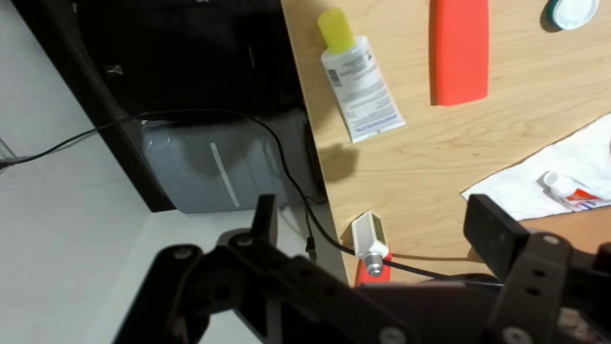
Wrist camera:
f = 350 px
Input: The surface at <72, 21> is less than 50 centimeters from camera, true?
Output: No
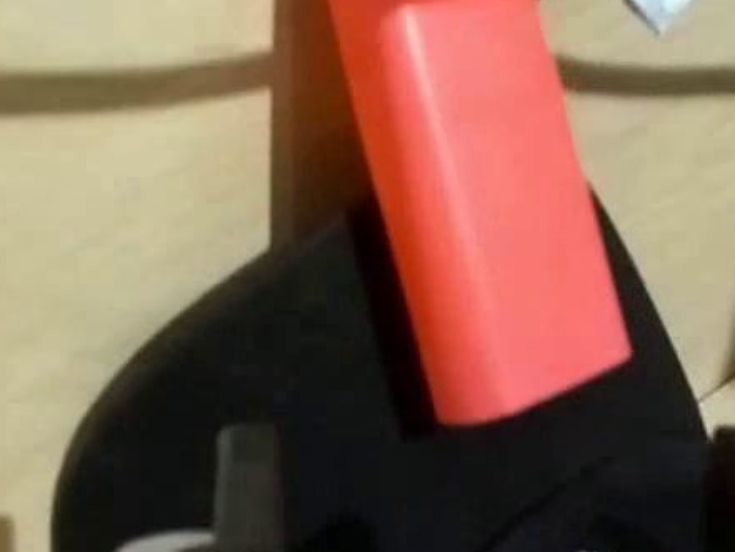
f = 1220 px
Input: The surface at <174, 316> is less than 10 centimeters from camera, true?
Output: No
